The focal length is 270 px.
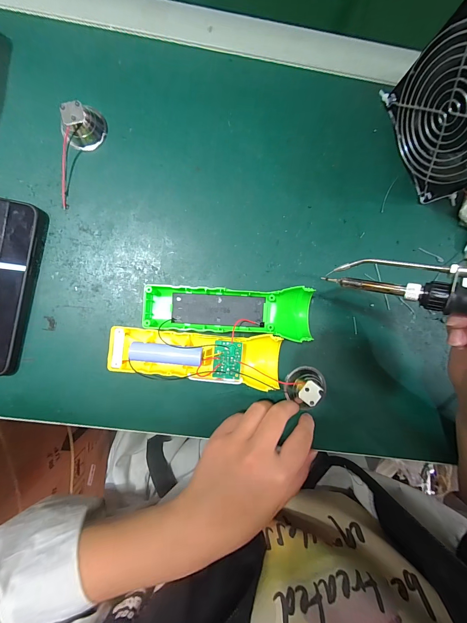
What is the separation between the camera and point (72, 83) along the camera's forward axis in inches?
10.42

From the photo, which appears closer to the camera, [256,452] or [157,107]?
[256,452]

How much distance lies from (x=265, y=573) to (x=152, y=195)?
0.34 meters

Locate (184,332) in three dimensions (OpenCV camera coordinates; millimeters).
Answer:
(-47, 20, 258)

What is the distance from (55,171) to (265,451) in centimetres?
32.8

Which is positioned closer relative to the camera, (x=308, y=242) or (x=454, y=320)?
(x=454, y=320)

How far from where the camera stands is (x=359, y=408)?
0.943 ft

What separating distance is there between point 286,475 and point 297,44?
1.350 ft

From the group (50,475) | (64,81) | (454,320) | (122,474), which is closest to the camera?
(454,320)

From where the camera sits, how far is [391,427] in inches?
11.19

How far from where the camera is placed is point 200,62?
0.28m

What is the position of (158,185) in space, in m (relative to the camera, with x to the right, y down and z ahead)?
(-0.077, -0.129, 0.274)

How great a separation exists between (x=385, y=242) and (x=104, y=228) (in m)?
0.29

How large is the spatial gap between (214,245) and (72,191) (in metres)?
0.15

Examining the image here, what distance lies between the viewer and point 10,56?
266 millimetres

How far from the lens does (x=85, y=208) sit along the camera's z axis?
0.27 metres

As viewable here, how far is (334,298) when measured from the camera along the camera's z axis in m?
0.29

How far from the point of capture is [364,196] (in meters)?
0.29

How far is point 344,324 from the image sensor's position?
11.27 inches

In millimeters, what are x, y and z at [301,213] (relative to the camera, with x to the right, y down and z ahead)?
(72, -104, 284)

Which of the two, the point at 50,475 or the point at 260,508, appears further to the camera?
the point at 50,475

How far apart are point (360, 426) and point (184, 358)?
19.9 centimetres

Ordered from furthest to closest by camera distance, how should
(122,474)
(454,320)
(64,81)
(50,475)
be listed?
1. (50,475)
2. (122,474)
3. (64,81)
4. (454,320)
